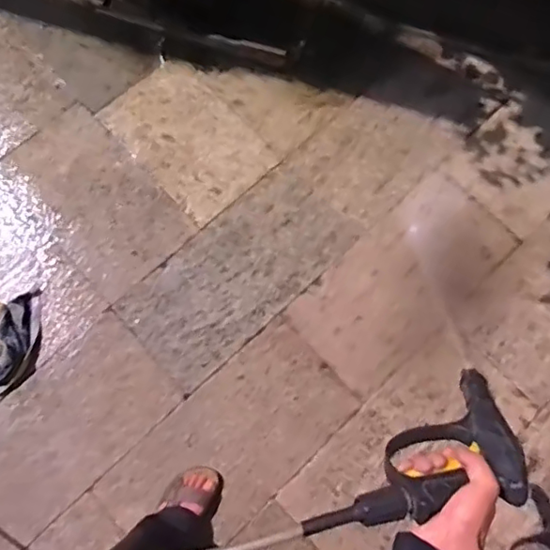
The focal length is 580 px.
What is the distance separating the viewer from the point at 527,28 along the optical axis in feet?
5.851

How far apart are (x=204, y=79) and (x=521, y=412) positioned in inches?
49.08

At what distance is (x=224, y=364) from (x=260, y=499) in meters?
0.324

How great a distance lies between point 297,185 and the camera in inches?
62.18

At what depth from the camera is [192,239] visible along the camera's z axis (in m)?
1.530

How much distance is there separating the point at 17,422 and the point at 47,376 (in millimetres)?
124

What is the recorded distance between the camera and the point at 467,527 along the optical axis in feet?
1.845

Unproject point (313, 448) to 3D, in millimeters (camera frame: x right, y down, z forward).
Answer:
(92, 420, 1434)

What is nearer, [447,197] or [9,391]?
[9,391]

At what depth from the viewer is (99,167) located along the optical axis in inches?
62.74

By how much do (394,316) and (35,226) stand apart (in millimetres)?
982

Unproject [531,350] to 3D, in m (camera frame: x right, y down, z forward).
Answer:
(0.648, 0.189, 1.481)

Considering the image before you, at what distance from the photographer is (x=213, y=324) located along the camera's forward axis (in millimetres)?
1477

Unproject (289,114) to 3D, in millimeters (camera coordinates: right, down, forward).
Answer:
(42, -462, 1644)

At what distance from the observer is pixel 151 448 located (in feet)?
4.588

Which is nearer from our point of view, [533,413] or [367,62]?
[533,413]

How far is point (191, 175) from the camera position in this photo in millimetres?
1574

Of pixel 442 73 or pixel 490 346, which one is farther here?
pixel 442 73

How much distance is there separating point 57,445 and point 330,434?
2.165 ft

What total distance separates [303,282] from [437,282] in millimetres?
353

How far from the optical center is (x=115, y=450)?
1.393m
